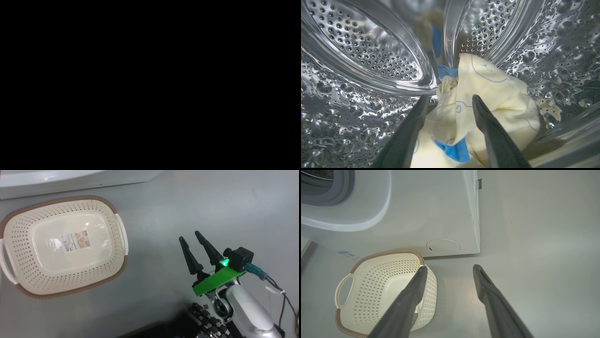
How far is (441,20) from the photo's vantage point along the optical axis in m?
0.246

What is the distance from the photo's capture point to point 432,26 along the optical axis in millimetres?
247

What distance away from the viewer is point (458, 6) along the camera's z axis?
237 mm

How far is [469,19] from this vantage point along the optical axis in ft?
0.827
